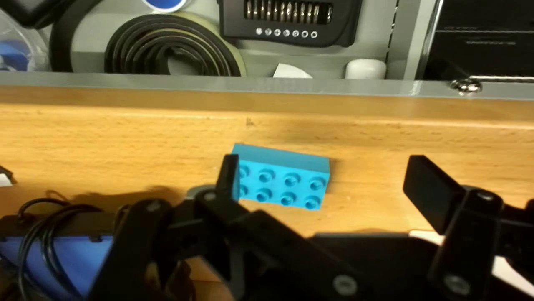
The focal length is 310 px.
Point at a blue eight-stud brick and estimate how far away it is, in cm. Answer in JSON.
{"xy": [283, 178], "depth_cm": 19.2}
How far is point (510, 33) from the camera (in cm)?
29.4
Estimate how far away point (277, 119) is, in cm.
19.5
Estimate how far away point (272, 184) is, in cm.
19.9
